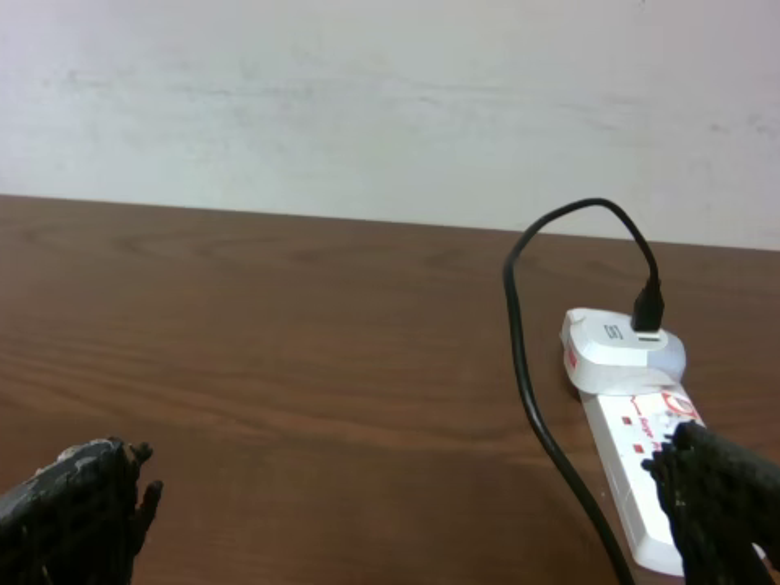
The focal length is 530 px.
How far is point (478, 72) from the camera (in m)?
0.539
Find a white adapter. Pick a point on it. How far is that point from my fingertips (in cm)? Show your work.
Where the fingertips would meet: at (385, 483), depth ~ 9.5 cm
White adapter: at (624, 364), depth ~ 31.7 cm
Ahead = object depth - fingertip depth = 31.7 - 9.5 = 22.2 cm
Right of the fingertips ~ 14.4 cm
Down from the fingertips ~ 1.0 cm
Straight-line distance = sqrt(ahead**2 + right**2 + down**2) = sqrt(22.2**2 + 14.4**2 + 1.0**2) = 26.5 cm
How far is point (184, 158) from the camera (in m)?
0.614
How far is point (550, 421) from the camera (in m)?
0.342
